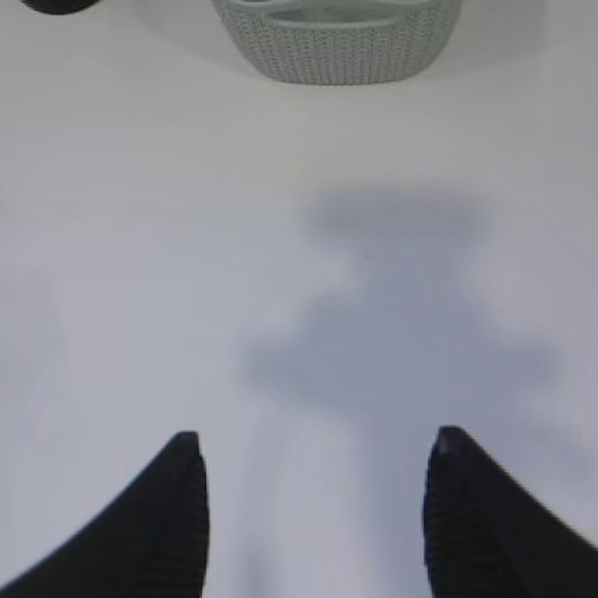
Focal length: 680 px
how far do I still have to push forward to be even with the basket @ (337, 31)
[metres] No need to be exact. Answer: 0.31 m
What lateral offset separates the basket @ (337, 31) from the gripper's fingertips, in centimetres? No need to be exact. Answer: 2 cm to the right
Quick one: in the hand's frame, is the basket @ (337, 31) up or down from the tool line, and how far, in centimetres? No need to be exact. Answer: 6 cm up
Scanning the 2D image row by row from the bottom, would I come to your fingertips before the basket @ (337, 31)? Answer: yes
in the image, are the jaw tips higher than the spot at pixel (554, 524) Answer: yes
